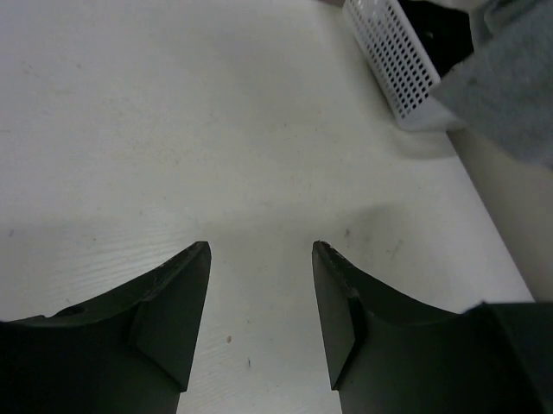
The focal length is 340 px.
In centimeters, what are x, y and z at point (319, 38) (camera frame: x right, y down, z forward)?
(8.3, -29.2, 56.3)

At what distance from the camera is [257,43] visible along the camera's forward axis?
0.47 metres

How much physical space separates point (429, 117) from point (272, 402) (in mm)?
465

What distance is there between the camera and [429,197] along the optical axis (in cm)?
54.5

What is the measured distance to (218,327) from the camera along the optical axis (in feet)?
0.96

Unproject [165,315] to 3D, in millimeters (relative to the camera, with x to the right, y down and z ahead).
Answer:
(-28, 28, 91)

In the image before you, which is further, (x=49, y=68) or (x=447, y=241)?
(x=447, y=241)

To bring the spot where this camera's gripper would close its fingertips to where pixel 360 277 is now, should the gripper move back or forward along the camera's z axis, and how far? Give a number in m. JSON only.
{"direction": "back", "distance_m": 0.052}

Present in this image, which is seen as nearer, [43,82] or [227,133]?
[43,82]

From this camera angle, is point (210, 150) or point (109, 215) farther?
point (210, 150)

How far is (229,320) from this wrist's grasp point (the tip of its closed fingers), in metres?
0.17

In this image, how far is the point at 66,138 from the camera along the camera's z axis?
0.29 meters

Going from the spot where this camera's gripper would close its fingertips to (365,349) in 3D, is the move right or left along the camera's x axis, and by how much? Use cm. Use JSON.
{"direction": "right", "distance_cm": 2.4}

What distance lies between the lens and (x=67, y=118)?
297 millimetres

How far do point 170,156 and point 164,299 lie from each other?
0.27 meters

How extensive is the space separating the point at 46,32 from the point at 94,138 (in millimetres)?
120

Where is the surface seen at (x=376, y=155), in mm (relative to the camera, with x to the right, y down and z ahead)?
(162, -86, 514)

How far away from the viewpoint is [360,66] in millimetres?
596

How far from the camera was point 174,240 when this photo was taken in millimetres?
304

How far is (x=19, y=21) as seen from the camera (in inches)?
12.16

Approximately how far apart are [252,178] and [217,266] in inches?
4.41

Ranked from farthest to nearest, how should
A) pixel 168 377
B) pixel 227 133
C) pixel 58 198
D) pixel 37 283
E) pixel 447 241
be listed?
1. pixel 447 241
2. pixel 227 133
3. pixel 58 198
4. pixel 37 283
5. pixel 168 377

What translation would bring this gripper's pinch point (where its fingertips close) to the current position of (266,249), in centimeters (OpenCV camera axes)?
(0.1, 2.3, 19.9)

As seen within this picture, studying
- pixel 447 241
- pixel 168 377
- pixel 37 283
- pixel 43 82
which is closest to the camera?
pixel 168 377

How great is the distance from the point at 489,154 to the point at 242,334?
2.016 ft

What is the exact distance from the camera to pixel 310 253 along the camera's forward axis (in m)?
0.38

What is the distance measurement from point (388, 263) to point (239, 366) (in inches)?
9.47
